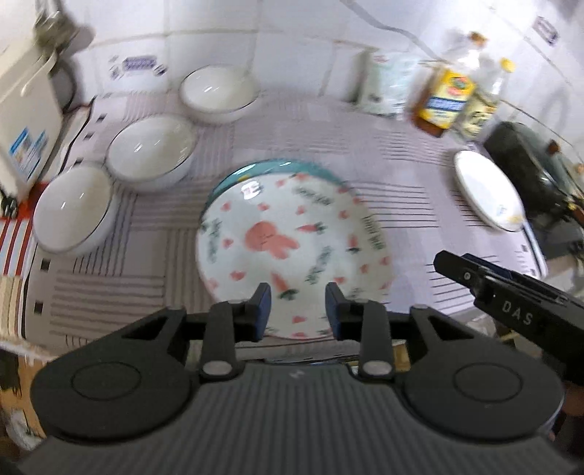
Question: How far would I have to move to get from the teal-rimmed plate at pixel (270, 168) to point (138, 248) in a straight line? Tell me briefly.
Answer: Roughly 18.7 cm in a straight line.

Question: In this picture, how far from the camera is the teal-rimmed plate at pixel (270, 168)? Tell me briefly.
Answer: Its depth is about 33.5 cm.

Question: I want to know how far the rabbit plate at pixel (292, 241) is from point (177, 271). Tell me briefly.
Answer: Looks like 13.2 cm.

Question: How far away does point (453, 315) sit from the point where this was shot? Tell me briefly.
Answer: Roughly 31.2 cm.

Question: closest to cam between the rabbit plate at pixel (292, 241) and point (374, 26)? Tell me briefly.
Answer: The rabbit plate at pixel (292, 241) is in front.

